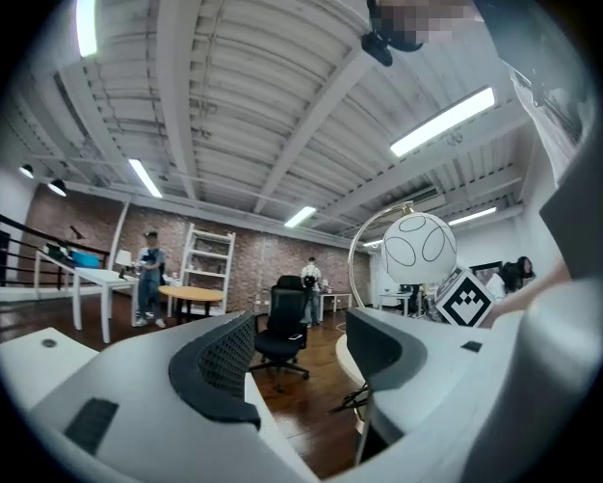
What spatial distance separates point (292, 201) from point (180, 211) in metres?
3.018

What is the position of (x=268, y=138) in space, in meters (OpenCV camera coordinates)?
(-0.492, -1.528, 1.851)

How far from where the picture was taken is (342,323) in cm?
356.6

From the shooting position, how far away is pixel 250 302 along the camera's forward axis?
3737 mm

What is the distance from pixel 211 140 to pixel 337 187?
253.8 centimetres

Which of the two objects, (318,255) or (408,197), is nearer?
(408,197)

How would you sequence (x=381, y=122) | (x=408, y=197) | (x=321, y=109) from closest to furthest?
(x=321, y=109), (x=381, y=122), (x=408, y=197)

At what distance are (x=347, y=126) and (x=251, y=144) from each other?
1.437m

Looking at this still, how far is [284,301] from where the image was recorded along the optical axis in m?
1.724

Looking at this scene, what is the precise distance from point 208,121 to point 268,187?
1.489 meters

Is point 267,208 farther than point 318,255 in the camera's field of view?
No

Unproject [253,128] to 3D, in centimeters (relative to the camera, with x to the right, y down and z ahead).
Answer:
(-66.9, -158.2, 167.4)

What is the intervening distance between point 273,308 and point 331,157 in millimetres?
2425

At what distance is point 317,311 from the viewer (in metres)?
3.569

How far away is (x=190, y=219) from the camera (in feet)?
10.878

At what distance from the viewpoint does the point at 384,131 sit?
5.087ft

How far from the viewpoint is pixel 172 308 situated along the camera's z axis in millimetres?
2458

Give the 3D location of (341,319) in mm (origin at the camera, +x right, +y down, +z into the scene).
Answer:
(1171, 2300, 3926)

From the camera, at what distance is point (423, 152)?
165.6 centimetres

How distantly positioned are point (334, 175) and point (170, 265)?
14.212 feet

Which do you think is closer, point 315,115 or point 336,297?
point 315,115

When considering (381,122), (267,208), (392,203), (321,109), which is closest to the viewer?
(321,109)

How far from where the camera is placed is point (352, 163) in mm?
2253
